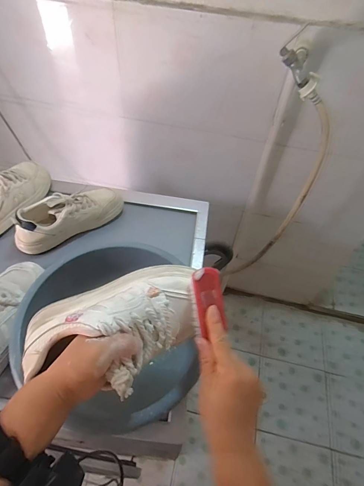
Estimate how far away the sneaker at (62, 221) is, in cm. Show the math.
Opposite edges: (14, 243), (120, 194)
Real size parallel to the image plane ≈ 26.2 cm
Apparent size = √((120 - 14)² + (243 - 194)²) = 117 px
Focal length ≈ 290 px
Depth = focal length · real size / apparent size = 290 · 26.2 / 117 = 64.9 cm
